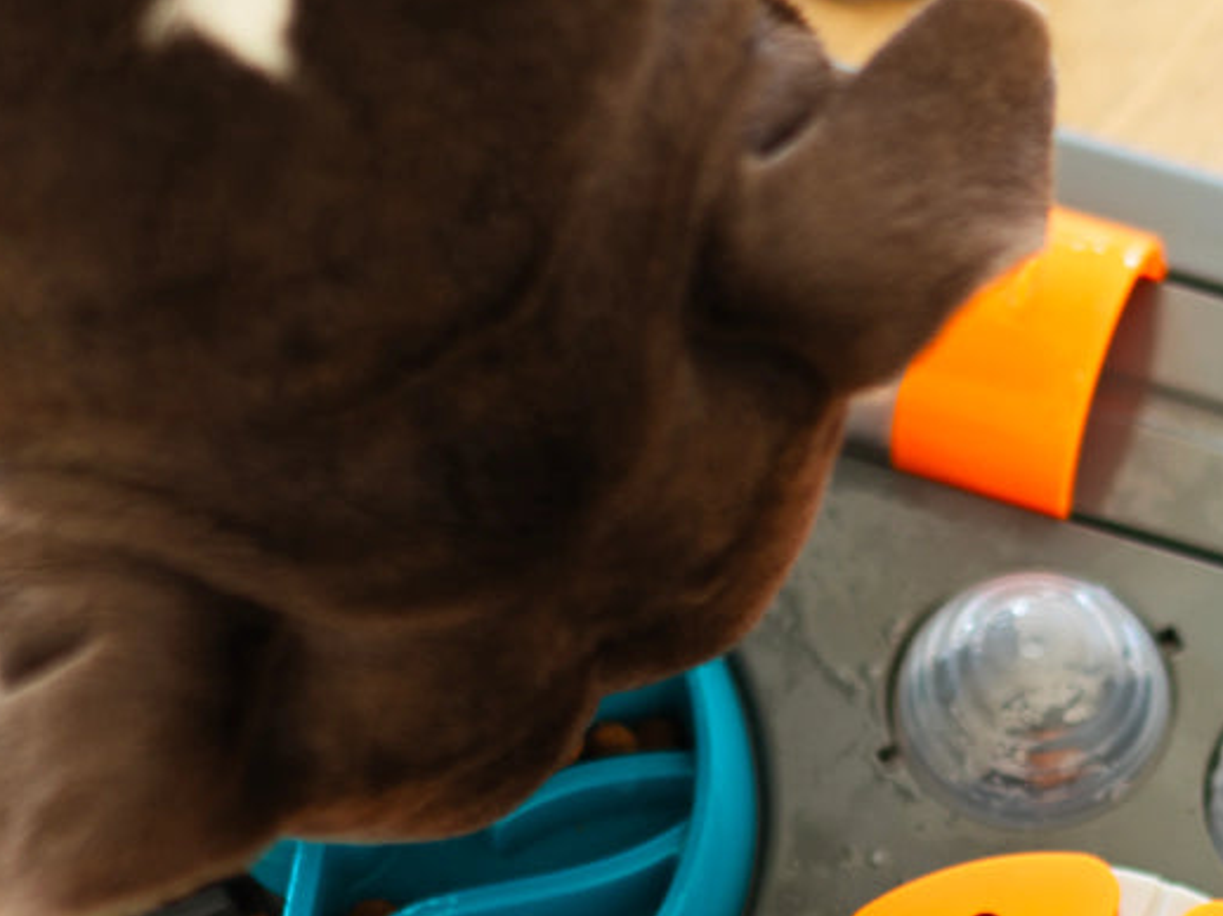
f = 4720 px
i need the depth for the clear plastic dome at (1030,702)
I'd estimate 0.873 metres.

Can you tell if point (735,197) is more than 0.3 metres away from the camera? Answer yes or no.
Yes.

Please give distance of the clear plastic dome at (1030,702) from point (914,90).
Straight line: 0.185 metres.

I need to know: is point (1155,440) nearer the camera than point (914,90) is? Answer yes or no.
No.

what is distance of point (8,275) to the camera
It's 0.659 metres away.

